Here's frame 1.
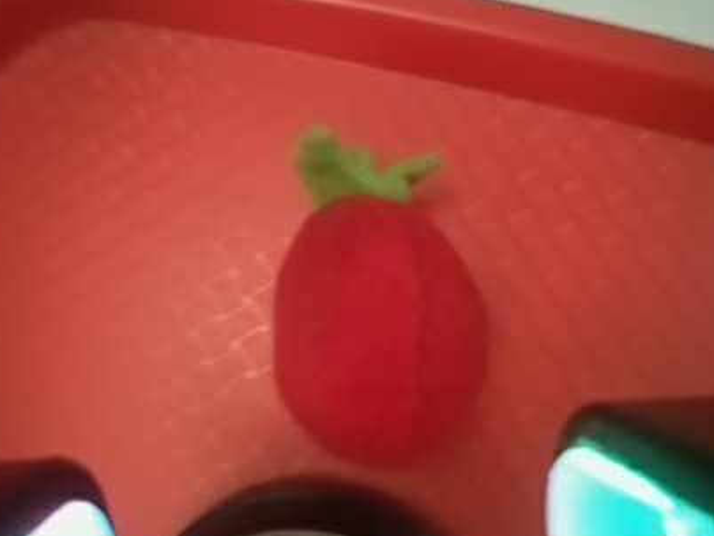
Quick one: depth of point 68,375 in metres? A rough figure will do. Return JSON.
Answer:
{"value_m": 0.15}
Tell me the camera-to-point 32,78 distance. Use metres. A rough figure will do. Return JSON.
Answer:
{"value_m": 0.17}
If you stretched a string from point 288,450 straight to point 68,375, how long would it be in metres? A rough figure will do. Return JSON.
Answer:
{"value_m": 0.06}
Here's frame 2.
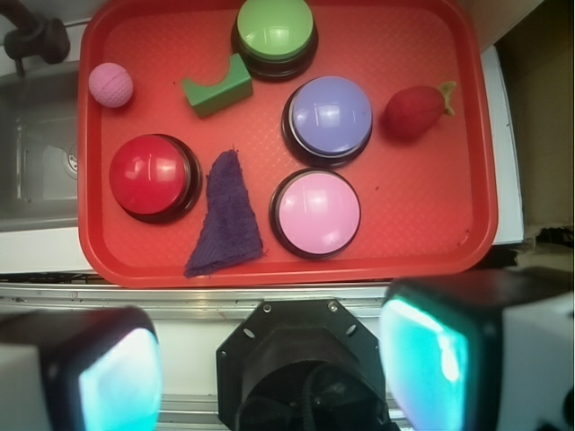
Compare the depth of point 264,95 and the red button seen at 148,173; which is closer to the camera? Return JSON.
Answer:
{"value": "red button seen at 148,173"}
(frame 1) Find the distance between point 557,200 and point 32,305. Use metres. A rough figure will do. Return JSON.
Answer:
{"value_m": 0.15}
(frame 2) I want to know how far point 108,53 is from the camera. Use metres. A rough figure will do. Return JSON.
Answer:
{"value_m": 0.31}
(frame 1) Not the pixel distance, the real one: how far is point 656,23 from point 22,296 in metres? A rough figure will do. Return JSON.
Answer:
{"value_m": 0.20}
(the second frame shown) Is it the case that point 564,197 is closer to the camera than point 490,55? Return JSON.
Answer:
{"value": true}
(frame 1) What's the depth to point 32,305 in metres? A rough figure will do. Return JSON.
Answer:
{"value_m": 0.16}
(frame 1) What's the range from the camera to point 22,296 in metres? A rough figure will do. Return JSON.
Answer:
{"value_m": 0.16}
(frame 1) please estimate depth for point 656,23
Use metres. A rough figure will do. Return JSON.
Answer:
{"value_m": 0.17}
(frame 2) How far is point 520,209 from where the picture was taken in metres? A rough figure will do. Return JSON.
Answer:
{"value_m": 0.31}
